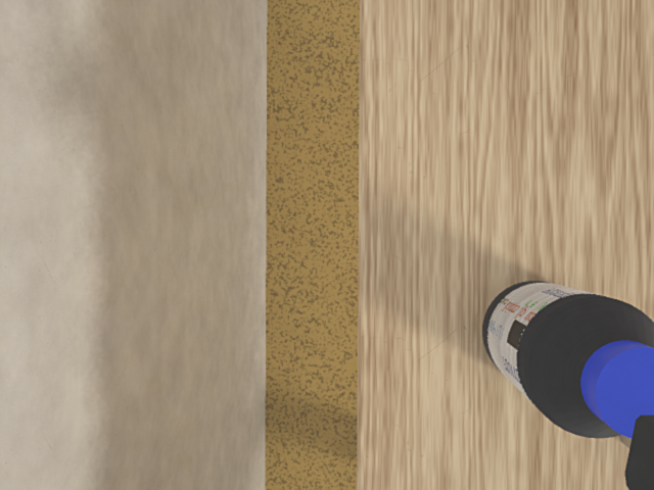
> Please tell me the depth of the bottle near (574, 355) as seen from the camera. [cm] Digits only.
20.6
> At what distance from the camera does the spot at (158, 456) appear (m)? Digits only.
0.609
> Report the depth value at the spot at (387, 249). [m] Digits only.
0.314
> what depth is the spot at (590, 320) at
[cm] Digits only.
21.2
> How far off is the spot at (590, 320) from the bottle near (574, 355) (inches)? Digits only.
0.6
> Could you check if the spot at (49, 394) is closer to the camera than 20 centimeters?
No.
